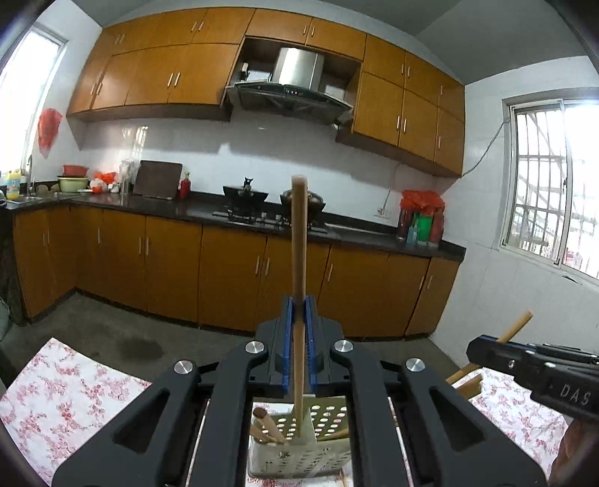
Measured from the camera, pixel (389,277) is 1.49 meters away.
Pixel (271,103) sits 1.43 meters from the camera.
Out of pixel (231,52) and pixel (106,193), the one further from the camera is pixel (106,193).
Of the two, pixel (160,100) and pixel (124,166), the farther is pixel (124,166).
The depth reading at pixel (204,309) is 1.35 meters.
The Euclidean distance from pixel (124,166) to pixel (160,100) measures 0.66 meters.
